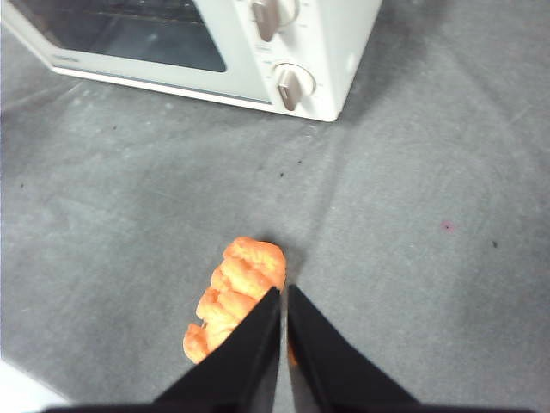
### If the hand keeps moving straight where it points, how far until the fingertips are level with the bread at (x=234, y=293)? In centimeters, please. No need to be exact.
15

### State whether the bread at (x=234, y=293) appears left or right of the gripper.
left

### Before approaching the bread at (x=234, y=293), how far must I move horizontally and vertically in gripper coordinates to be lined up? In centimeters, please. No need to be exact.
4 to the left / 10 down

